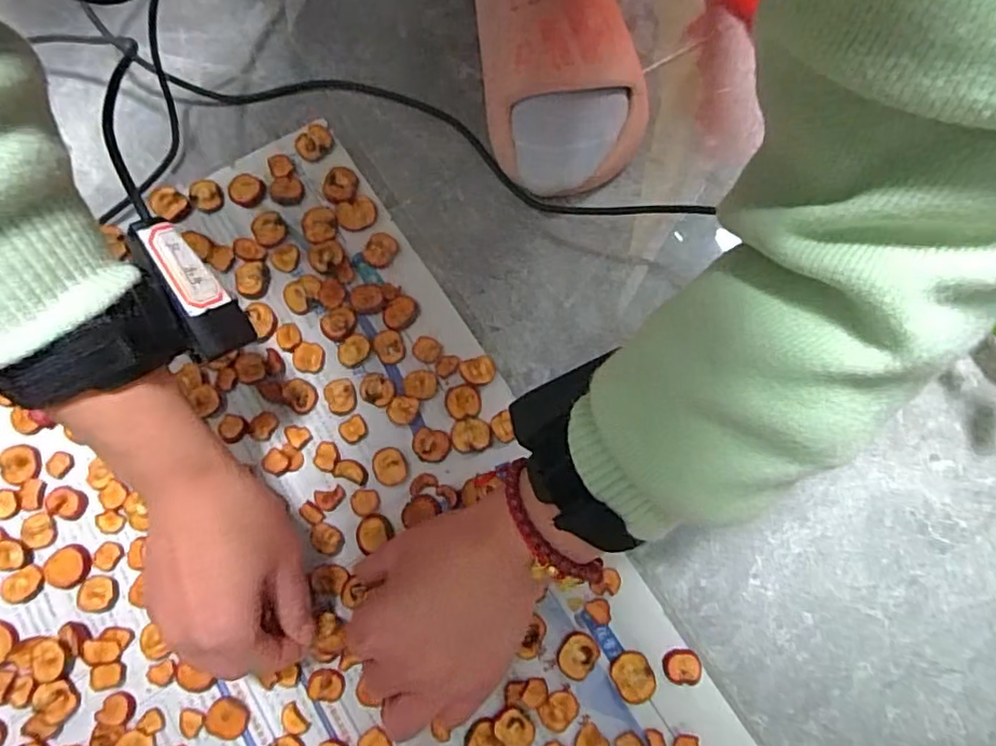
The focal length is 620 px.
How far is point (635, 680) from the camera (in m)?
0.349
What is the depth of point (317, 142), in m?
0.440
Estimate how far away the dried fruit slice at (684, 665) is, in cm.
35.2
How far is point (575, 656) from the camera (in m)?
0.351
